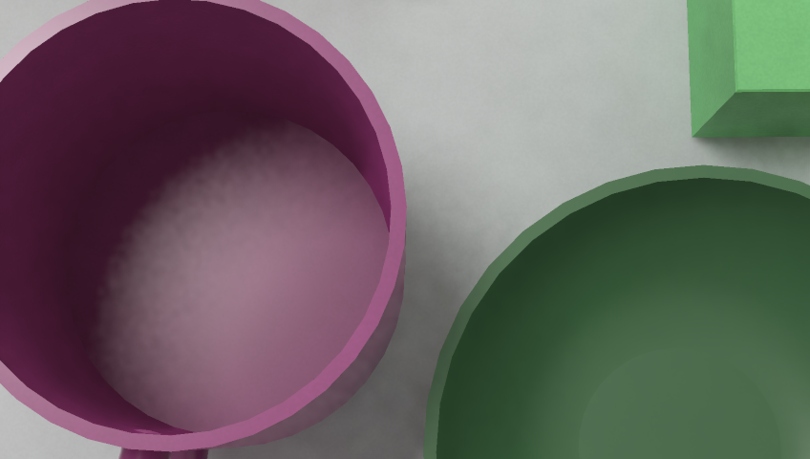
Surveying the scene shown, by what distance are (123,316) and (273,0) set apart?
93 mm

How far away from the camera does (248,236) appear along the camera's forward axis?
364 millimetres

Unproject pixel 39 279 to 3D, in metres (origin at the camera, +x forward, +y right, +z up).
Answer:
(0.334, -0.087, -0.012)

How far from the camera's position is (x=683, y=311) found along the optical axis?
36.1 cm

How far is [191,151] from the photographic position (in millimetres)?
368

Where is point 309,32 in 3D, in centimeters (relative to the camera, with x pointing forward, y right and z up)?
(27.4, -1.9, 3.9)

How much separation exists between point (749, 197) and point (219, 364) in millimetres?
139

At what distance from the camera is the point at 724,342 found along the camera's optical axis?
36.0 centimetres

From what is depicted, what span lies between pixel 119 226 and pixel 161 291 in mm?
20

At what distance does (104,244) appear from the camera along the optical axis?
364mm

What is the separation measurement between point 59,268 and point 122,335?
2.3 centimetres

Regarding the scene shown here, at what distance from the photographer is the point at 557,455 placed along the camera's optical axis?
356 mm

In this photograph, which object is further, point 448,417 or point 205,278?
point 205,278

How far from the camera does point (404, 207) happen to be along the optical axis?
269 mm

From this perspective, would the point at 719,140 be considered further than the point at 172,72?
Yes

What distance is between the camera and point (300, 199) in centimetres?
36.6

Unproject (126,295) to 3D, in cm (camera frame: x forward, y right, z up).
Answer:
(36.2, -7.2, -1.7)

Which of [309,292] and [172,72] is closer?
[172,72]

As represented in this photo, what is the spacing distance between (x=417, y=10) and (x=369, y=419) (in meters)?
0.110

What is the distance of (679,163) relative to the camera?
14.63 inches

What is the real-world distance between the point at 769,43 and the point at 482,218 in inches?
3.46
